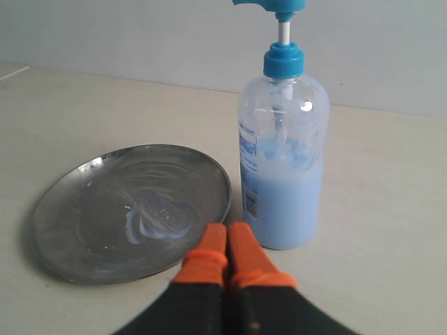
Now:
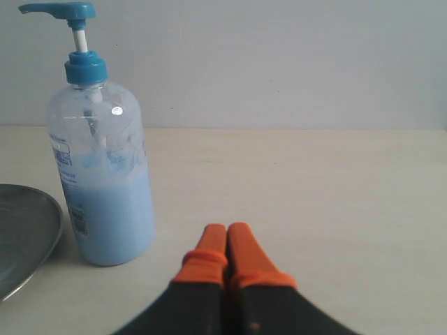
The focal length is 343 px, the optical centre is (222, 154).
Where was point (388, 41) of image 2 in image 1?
out of view
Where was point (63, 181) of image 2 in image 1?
[243, 165]
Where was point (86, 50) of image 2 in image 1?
[287, 42]
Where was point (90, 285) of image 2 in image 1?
hidden
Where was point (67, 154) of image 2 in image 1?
[253, 145]
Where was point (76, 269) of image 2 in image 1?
hidden
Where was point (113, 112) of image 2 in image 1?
[303, 107]
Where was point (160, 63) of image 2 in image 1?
[340, 36]
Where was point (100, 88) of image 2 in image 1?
[294, 83]
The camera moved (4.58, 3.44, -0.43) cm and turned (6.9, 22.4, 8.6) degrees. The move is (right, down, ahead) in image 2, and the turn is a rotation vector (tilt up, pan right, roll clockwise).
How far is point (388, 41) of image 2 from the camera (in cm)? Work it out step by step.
Same point in image 1: out of view, so can't triangulate
Depth by eye ≈ 60.9 cm
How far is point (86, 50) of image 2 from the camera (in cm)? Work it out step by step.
Same point in image 1: (287, 42)
Lens distortion: small
With the camera's turn undone = (287, 42) rotated by (-6.9, -22.4, -8.6) degrees = (137, 87)
Parallax in x = 137 - 86 = 51 px
Pixels from centre = 137 - 222 = -85 px
Depth = (focal length × move right - pixels from centre × move ahead) / parallax = (343 × 4.58 - (-85) × (-0.43)) / 51 = (1570.94 - 36.55) / 51 = 1534.39 / 51 = 30.1 cm
